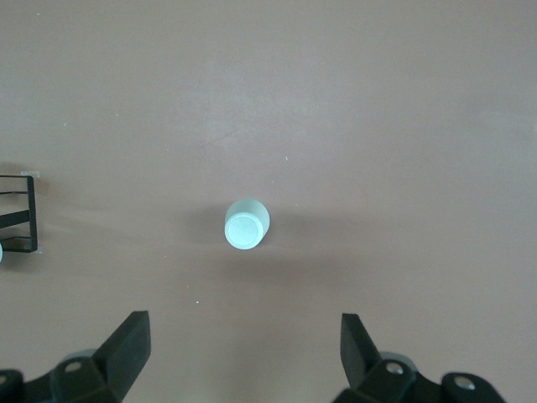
* **fingertip offset to the light blue cup at pixel column 247, row 216:** 2.0 cm to the left, 0.5 cm up and 31.0 cm forward
